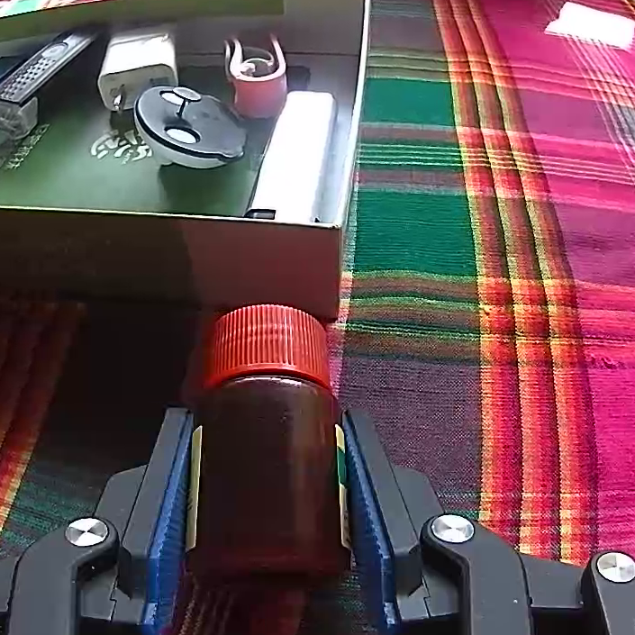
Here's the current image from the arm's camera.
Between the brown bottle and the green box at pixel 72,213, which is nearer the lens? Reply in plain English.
The nearer to the camera, of the green box at pixel 72,213 and the brown bottle, is the brown bottle.
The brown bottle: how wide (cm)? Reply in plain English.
The breadth of the brown bottle is about 2.8 cm.
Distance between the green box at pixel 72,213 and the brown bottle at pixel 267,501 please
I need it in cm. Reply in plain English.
The estimated distance from the brown bottle at pixel 267,501 to the green box at pixel 72,213 is 8.7 cm.
